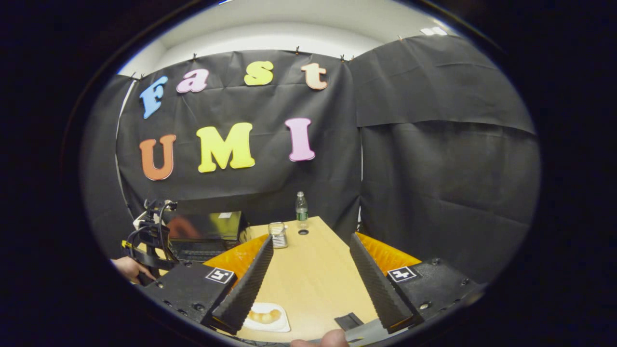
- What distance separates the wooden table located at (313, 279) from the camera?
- about 40.5 cm
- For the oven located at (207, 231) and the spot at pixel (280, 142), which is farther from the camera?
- the spot at pixel (280, 142)
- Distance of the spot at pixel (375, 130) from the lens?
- about 95.3 cm
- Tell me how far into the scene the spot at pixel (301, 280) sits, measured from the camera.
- about 40.4 cm
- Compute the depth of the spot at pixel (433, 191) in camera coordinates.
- about 59.2 cm
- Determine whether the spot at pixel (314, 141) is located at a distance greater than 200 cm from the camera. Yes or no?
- no
